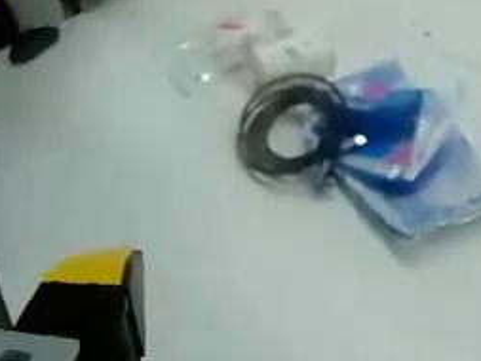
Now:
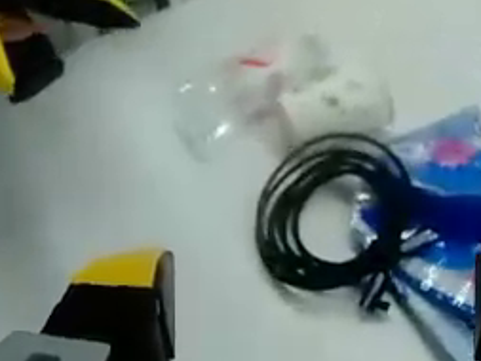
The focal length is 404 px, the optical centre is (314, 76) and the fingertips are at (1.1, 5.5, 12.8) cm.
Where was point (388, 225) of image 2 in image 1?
[330, 131]
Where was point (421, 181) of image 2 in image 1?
[353, 103]
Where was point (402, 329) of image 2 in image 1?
[342, 203]
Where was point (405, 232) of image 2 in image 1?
[343, 136]
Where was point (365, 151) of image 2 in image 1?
[316, 86]
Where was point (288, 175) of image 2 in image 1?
[258, 105]
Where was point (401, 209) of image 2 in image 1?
[339, 121]
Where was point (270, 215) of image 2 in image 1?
[247, 132]
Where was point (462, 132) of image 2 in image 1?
[384, 75]
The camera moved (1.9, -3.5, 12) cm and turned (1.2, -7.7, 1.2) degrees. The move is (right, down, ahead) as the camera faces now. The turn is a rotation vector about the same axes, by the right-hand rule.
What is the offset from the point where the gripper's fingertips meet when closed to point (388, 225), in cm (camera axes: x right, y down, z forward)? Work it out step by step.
In image 1: (330, 131)
Lens distortion: too large to triangulate
Depth ≈ 23.4 cm
Right of the camera ≈ 4.6 cm
Down from the camera ≈ 9.2 cm
From the fingertips = (right, down, depth) - fingertips = (4.6, 9.2, 23.4) - (1.1, 5.5, 12.8) = (3.5, 3.7, 10.6) cm
Between the fingers? no
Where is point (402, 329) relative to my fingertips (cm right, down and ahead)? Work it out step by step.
In image 1: (342, 203)
Lens distortion: too large to triangulate
Depth ≈ 19.7 cm
Right of the camera ≈ 5.1 cm
Down from the camera ≈ 14.8 cm
From the fingertips = (right, down, depth) - fingertips = (5.1, 14.8, 19.7) - (1.1, 5.5, 12.8) = (4.0, 9.3, 6.9) cm
Between the fingers? no
